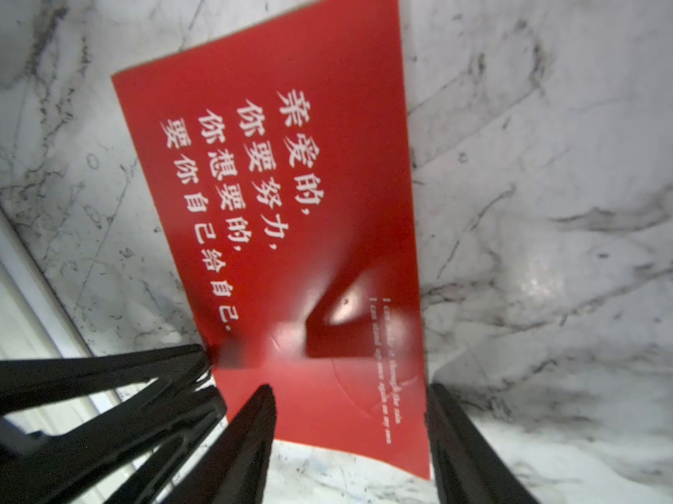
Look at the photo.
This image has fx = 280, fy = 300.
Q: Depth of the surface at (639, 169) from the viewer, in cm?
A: The camera is separated from the surface at (639, 169) by 5.7 centimeters.
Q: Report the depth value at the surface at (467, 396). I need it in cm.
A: The surface at (467, 396) sits 8.9 centimeters from the camera.
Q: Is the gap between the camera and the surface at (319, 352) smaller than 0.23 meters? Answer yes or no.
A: yes
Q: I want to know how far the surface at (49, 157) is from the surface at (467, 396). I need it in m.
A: A straight line from the surface at (49, 157) to the surface at (467, 396) would be 0.177 meters long.
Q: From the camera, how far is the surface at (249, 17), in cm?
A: Relative to the camera, the surface at (249, 17) sits at a depth of 7.4 centimeters.
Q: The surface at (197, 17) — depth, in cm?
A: The estimated depth of the surface at (197, 17) from the camera is 7.9 centimeters.
